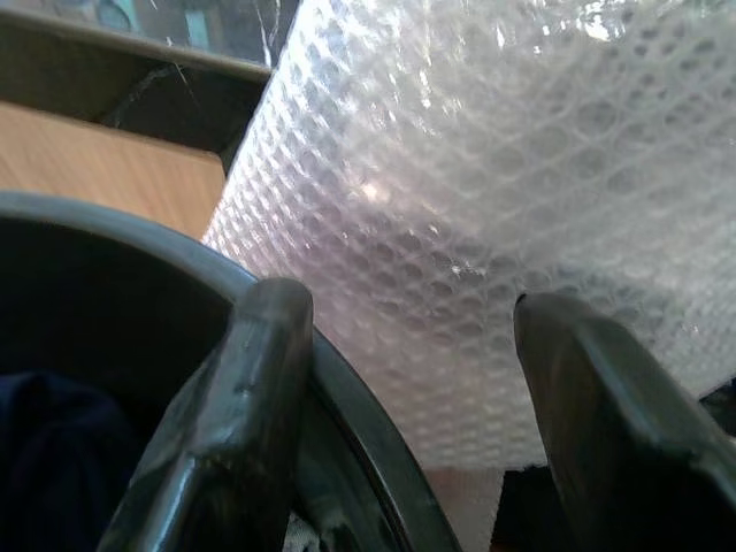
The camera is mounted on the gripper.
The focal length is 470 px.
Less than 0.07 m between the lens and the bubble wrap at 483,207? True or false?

false

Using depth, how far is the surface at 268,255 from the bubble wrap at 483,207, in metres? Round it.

0.09 m or so.

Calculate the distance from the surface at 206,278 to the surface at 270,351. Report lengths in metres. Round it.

It comes to 0.07 m.

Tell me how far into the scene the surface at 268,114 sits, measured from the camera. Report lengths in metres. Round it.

Roughly 0.17 m.

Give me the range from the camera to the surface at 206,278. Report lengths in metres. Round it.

It's about 0.13 m away.

